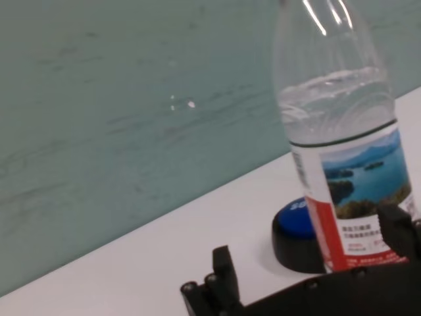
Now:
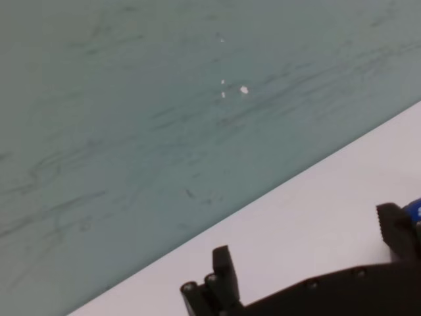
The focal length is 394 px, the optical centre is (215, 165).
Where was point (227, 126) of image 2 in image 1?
[175, 134]
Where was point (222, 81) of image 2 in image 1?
[172, 97]
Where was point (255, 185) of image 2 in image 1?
[199, 185]
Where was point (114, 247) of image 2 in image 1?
[70, 230]
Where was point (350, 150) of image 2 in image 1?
[283, 160]
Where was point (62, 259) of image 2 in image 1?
[25, 238]
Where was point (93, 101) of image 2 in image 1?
[57, 107]
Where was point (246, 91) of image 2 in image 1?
[193, 106]
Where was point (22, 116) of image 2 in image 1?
out of view
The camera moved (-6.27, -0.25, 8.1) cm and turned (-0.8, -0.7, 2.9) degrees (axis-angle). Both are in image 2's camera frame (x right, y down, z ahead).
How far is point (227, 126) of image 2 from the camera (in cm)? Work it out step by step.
In image 1: (175, 134)
Lens distortion: small
Without the rotation = (175, 134) rotated by (0.8, 0.7, -2.9) degrees = (178, 130)
Parallax in x = 178 - 227 = -49 px
Pixels from centre = 178 - 215 = -37 px
Depth = (focal length × move right - pixels from centre × move ahead) / parallax = (394 × (-6.27) - (-37) × 8.1) / (-49) = (-2470.38 - (-299.7)) / (-49) = -2170.68 / (-49) = 44.3 cm
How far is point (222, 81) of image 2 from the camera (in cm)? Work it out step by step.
In image 1: (172, 97)
Lens distortion: small
Without the rotation = (172, 97) rotated by (0.8, 0.7, -2.9) degrees = (173, 94)
Parallax in x = 173 - 222 = -49 px
Pixels from centre = 173 - 215 = -42 px
Depth = (focal length × move right - pixels from centre × move ahead) / parallax = (394 × (-6.27) - (-42) × 8.1) / (-49) = (-2470.38 - (-340.2)) / (-49) = -2130.18 / (-49) = 43.5 cm
